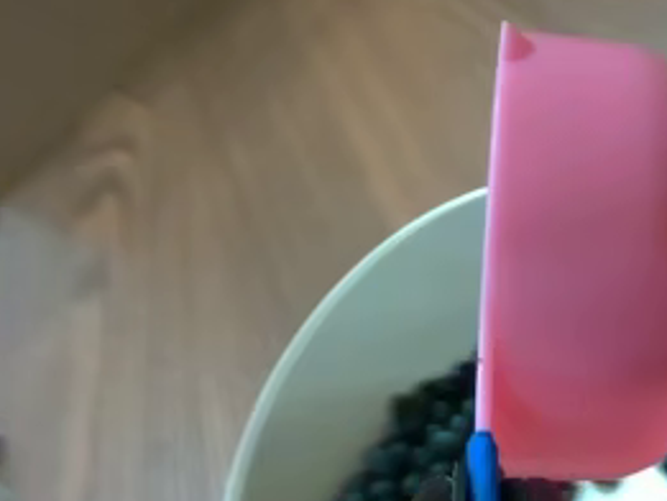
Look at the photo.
Could you estimate how far the spot at pixel <205, 134> is from the camera?
(a) 0.700 m
(b) 0.372 m
-> a
Looking at this photo, what's the depth of the spot at pixel <287, 256>?
(a) 0.516 m
(b) 0.974 m
-> a
what is distance of the spot at pixel <108, 297> to the camera
(a) 0.657 m
(b) 1.357 m
-> a
